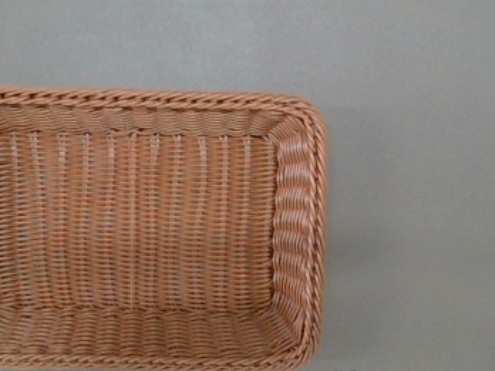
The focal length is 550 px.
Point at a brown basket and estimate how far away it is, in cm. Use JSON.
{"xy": [111, 228], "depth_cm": 52.5}
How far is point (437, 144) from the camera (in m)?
0.53
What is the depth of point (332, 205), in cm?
53.0
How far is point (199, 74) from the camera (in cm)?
51.7
